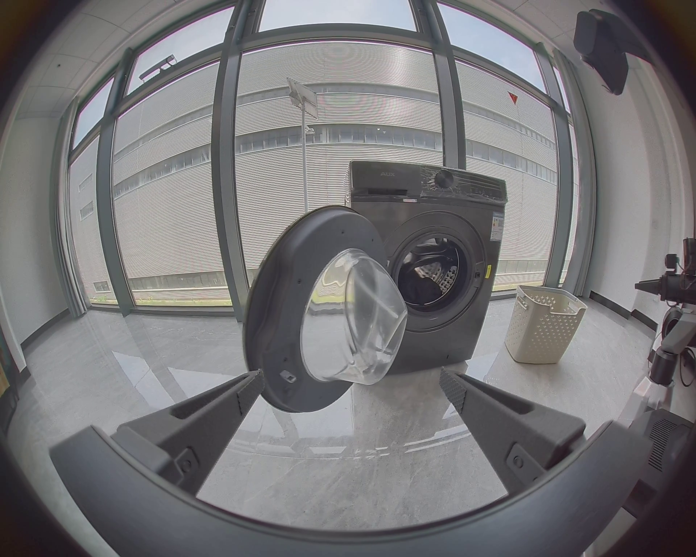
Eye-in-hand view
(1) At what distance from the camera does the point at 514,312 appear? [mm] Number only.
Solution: 793
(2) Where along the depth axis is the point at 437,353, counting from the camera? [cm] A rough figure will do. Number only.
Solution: 74
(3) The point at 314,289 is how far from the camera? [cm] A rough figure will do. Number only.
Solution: 29
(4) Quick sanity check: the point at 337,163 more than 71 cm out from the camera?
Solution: yes
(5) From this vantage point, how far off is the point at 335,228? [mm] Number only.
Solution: 310
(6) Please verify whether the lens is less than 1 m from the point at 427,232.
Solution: yes
